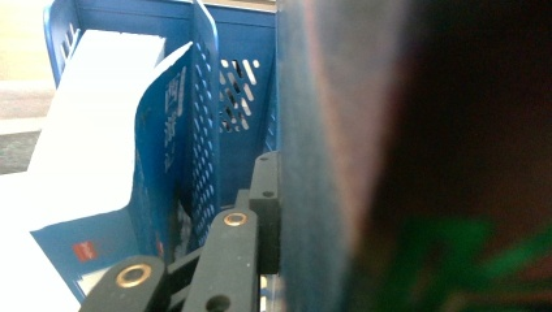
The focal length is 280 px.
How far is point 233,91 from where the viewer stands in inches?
11.68

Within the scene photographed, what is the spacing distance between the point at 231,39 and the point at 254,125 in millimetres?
100

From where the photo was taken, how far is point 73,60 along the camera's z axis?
6.48 inches

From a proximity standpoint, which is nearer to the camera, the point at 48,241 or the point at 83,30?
the point at 48,241

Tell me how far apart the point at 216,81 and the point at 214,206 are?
10.0 cm

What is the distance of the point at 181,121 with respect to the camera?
256mm

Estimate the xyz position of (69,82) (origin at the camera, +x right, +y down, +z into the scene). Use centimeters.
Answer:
(-10.9, -3.9, 14.8)

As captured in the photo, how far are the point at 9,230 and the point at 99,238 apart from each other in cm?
33.0

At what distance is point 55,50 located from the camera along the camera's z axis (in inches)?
5.75

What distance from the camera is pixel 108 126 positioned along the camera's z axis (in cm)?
12.9

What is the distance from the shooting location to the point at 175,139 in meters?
0.250

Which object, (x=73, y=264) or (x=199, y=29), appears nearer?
(x=73, y=264)

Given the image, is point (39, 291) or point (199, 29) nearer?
point (199, 29)

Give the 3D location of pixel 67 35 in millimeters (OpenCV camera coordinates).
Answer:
(-128, -73, 171)

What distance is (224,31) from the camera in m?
0.263

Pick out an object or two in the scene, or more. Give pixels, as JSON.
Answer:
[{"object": "book", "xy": [391, 163]}]

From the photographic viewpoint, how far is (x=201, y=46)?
0.215 metres

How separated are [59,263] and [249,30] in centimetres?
23.7
